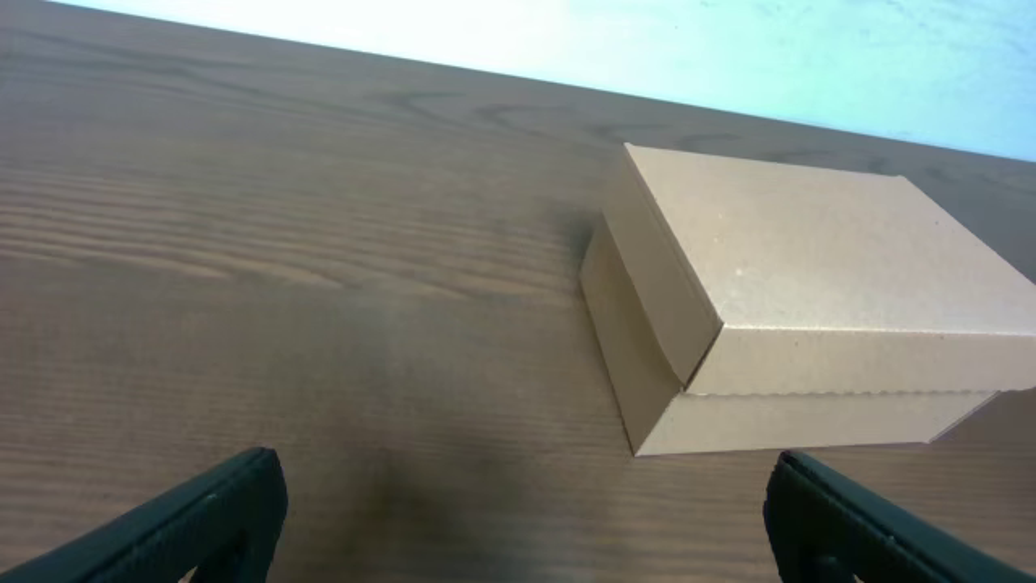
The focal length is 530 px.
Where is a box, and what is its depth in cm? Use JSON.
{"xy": [815, 318], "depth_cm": 20.5}
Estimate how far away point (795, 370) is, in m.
0.218
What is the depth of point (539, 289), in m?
0.341
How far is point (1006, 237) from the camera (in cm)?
53.2
